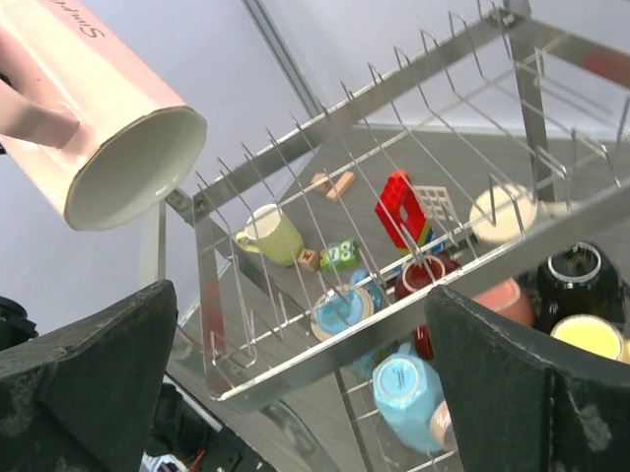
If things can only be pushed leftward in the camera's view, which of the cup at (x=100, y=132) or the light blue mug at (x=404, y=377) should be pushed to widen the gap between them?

the cup

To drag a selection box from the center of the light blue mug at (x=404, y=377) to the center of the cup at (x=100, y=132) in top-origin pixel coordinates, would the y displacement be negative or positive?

negative

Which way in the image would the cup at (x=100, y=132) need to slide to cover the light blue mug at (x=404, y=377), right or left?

right

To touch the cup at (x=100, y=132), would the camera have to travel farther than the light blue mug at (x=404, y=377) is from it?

no

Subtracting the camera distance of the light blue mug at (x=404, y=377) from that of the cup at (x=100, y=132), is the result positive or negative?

negative

